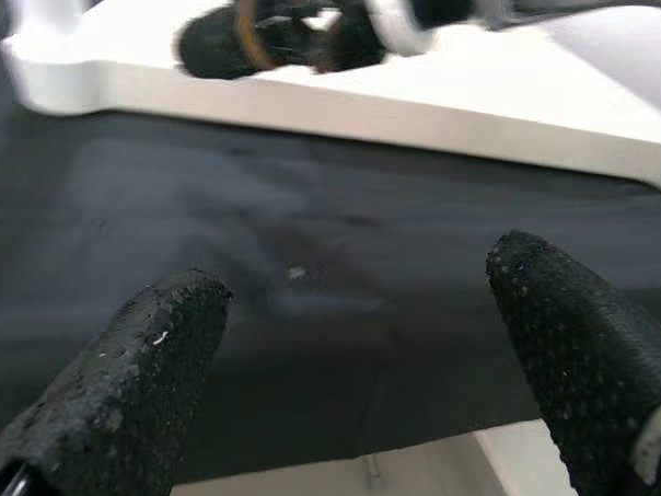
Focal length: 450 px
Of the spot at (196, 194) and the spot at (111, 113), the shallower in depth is the spot at (196, 194).
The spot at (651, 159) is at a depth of 0.348 m.
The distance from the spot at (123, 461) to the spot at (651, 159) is 0.416 m.
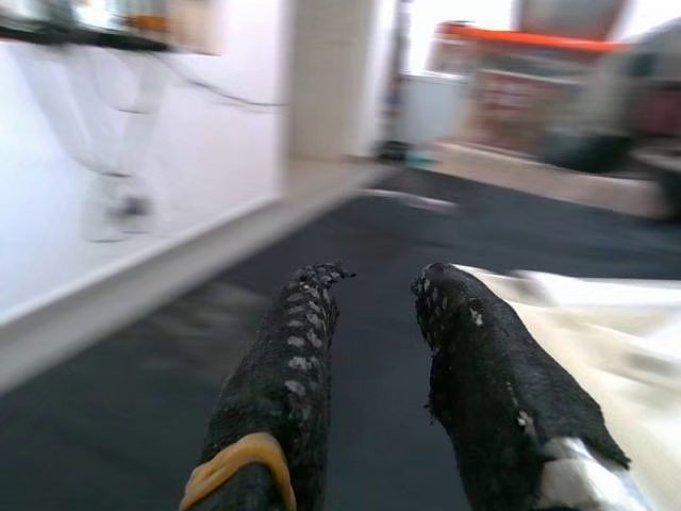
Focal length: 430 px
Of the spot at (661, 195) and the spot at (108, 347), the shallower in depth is the spot at (108, 347).
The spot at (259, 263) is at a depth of 0.423 m.
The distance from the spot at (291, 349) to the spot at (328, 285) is 0.025 m.
